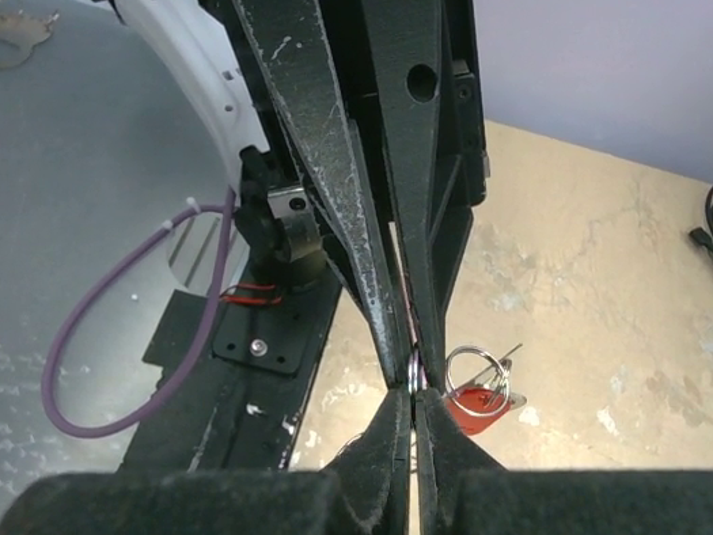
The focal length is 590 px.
From this vantage point, how far off is the point at 256,374?
=> 18.7in
Please give distance of the point at 165,315 from the point at 256,374.
=> 3.4in
depth check: the point at 473,289 beyond the point at 25,382? True or false?
=> true
What is the distance between the point at 473,289 and the point at 87,52, measured point to point?
=> 18.2in
What's the distance between the point at 690,49 and the point at 182,14?
=> 18.5in
Please report how much more distance separates the camera from the point at 87,52 than from the point at 165,315.
=> 5.9in
If I'm looking through this camera, how far away is the point at 182,14?
=> 17.3in
